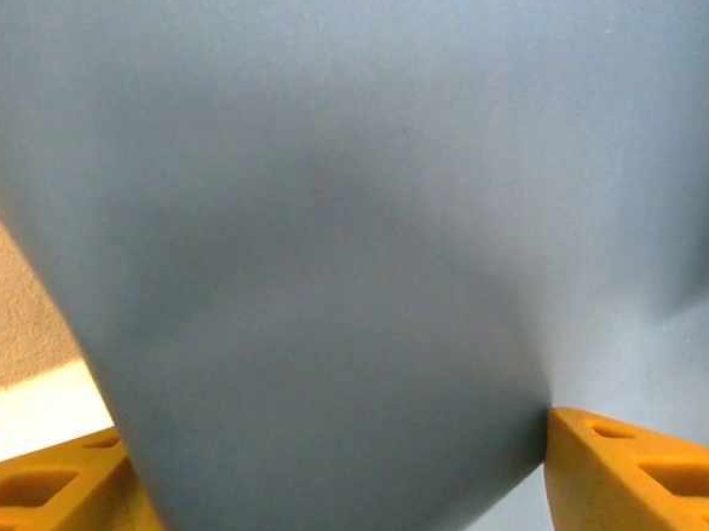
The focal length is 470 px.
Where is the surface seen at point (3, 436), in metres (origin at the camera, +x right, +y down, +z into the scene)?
(-0.079, 0.039, 0.105)

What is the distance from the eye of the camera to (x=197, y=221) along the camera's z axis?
5.4 centimetres

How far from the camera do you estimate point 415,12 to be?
2.39 inches

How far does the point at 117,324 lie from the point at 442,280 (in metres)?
0.046

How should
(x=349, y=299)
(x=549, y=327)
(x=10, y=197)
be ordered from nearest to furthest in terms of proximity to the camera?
1. (x=10, y=197)
2. (x=349, y=299)
3. (x=549, y=327)

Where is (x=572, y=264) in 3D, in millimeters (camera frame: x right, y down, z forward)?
(42, 0, 90)

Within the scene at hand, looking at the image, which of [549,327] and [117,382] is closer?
[117,382]

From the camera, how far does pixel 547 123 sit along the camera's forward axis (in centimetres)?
7.7

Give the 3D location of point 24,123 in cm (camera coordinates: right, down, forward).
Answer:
(-3.1, -1.3, 4.3)

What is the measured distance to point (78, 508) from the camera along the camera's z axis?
0.062 m

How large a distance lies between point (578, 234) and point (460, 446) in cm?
4.5

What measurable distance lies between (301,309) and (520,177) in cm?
4.2

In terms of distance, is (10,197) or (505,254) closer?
(10,197)

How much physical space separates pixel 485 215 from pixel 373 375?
0.031m

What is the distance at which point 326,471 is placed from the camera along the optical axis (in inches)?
2.79

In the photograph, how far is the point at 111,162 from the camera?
0.048 metres

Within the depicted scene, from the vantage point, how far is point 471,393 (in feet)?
0.271

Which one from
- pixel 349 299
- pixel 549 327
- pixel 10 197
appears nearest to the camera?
pixel 10 197

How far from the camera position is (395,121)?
63 mm

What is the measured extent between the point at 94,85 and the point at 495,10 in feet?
0.176

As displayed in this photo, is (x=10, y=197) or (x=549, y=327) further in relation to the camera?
(x=549, y=327)

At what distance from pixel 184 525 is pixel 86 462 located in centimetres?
2.1

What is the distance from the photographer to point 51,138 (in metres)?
0.045
